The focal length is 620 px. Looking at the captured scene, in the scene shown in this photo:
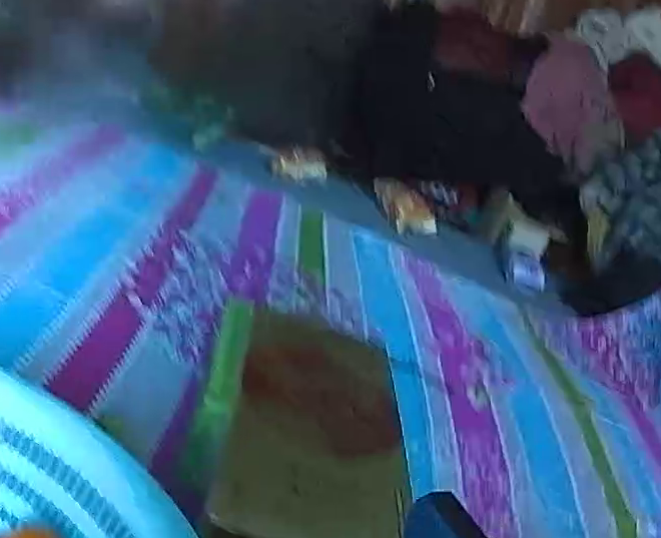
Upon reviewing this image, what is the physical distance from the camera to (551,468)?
0.710 m

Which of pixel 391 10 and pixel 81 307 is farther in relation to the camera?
pixel 391 10

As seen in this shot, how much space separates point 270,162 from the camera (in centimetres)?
127.6

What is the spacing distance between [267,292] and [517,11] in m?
1.800

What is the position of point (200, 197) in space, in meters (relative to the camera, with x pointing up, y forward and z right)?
(0.113, 0.947, -0.200)

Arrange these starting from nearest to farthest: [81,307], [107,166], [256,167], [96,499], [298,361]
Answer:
[96,499], [298,361], [81,307], [107,166], [256,167]

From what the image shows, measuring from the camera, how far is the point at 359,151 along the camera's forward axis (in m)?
1.795

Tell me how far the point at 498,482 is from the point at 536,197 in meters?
1.248

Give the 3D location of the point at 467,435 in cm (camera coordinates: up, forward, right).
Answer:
(-18.4, 68.7, 16.6)

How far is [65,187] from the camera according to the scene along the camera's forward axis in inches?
30.64

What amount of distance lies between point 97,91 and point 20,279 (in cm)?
87.6

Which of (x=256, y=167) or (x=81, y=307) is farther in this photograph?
(x=256, y=167)

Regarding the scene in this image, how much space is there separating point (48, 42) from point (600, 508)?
7.973 ft

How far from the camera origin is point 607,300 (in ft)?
4.207

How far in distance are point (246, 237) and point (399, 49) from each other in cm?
104.7

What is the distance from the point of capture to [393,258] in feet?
3.571

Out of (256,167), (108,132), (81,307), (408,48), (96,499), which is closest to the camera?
(96,499)

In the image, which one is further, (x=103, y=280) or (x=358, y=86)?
(x=358, y=86)

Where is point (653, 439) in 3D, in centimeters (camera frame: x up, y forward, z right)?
(-26.4, 94.4, 58.8)

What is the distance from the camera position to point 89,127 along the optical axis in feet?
3.420

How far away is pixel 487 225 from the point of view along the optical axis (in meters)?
1.740

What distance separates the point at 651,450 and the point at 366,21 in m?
1.557

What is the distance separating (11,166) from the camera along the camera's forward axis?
30.46 inches
